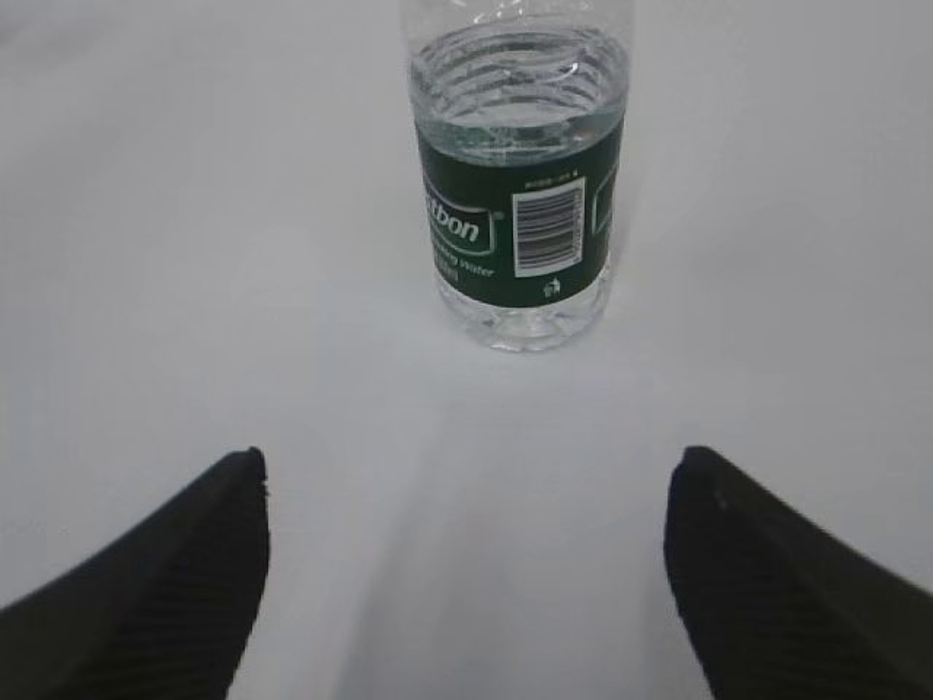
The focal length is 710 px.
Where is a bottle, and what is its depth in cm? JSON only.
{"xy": [521, 191], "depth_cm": 19.0}
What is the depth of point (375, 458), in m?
0.219
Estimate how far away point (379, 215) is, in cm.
30.2
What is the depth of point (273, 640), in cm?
18.3
